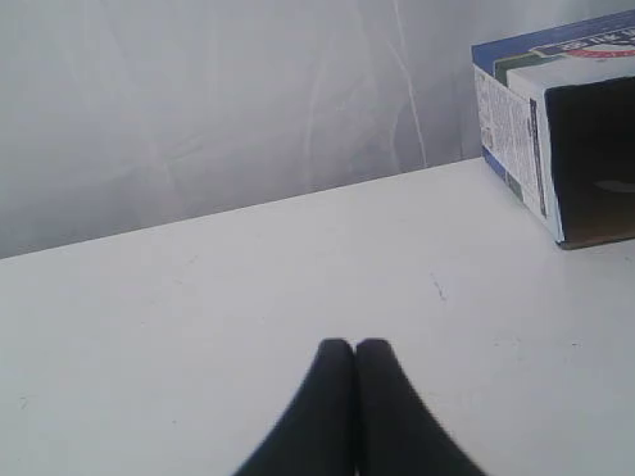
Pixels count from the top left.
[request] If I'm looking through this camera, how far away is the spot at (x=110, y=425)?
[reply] Roughly 44.5 cm from the viewpoint.
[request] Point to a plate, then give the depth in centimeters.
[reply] The camera can't see the plate from here.
